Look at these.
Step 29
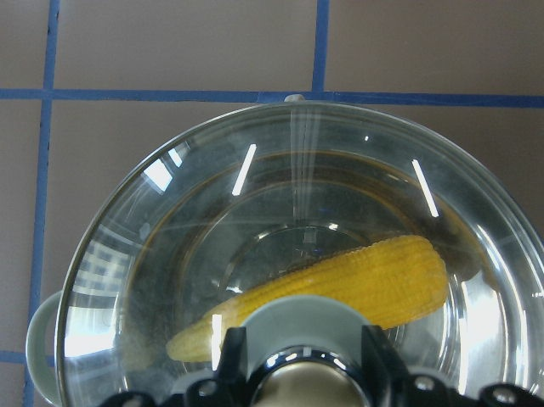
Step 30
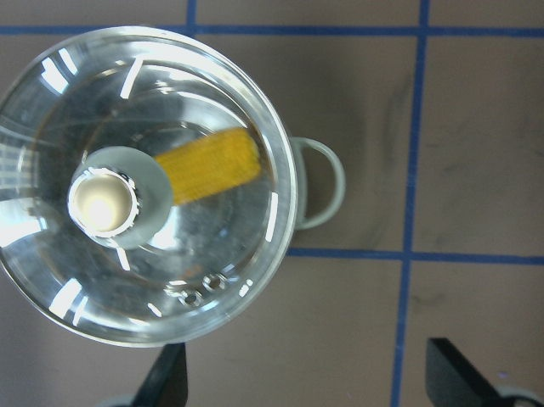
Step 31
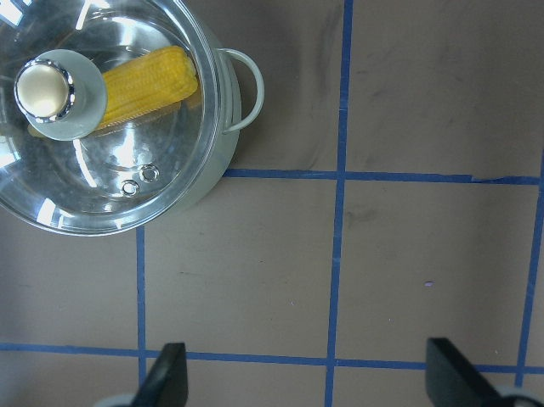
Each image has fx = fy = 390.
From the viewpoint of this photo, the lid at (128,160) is 42.4 cm away.
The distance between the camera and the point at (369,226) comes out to 47.6 cm.
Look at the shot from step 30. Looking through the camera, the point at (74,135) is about 32.1 cm away.
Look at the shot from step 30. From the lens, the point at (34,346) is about 43.3 cm away.
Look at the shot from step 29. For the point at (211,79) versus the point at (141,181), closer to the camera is the point at (141,181).
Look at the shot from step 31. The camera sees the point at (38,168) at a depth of 38.4 cm.
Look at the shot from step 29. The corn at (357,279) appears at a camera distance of 22.9 cm.
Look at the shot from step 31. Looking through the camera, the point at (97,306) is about 50.3 cm away.
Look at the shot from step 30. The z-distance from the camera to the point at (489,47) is 39.0 cm.
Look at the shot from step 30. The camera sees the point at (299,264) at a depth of 41.2 cm.
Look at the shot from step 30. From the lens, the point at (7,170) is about 30.1 cm away.
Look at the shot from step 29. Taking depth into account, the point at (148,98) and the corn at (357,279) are 23.9 cm apart.
